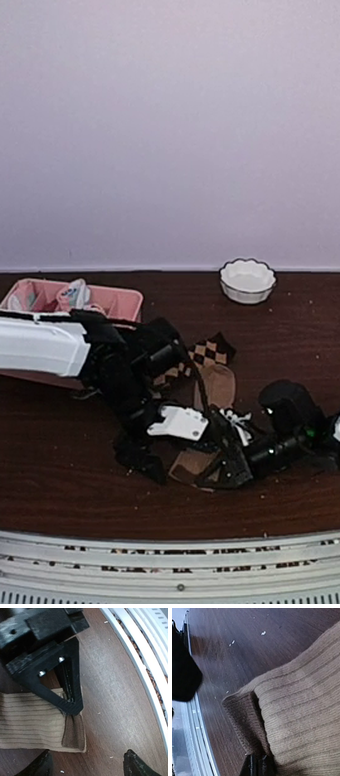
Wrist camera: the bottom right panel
[request] Which way, and how far, should the hand shift sideways to be centered on the tan sock at pixel 326,707 in cm?
[reply] 3.1 to the right
[request] How much must you move, and which ways, to put your fingers on the brown cuff at pixel 244,720 in cm?
[reply] 0.9 to the left, then 1.9 up, then 2.0 forward
[request] Quick one: in the hand's frame, is the tan sock at pixel 326,707 up or down from the tool line, and how far in cm?
[reply] 4.9 up
